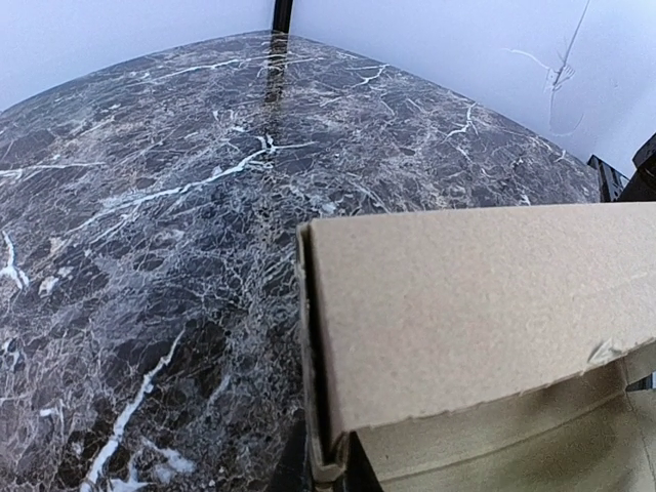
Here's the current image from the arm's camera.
1. How much further away from here is the spot at pixel (x=96, y=183) than the spot at pixel (x=264, y=337) (cm)? Tell me briefly.
I'd say 6.3 centimetres.
2. How much further away from here is the spot at pixel (x=410, y=174) than the spot at pixel (x=83, y=311) (cm)? Tell me briefly.
I'd say 14.3 centimetres.
3. How much further away from here is the spot at pixel (x=573, y=42) than the spot at pixel (x=118, y=257) (cm)? Tell me briefly.
I'd say 22.0 centimetres.
4. What depth would a depth sensor at the camera report for the spot at pixel (x=182, y=99) (cm)? Tell me briefly.
That's 35.9 centimetres.
5. Say how far the spot at pixel (x=264, y=337) is from the spot at pixel (x=573, y=42). Answer in cm. Tell me briefly.
It comes to 65.2 centimetres.
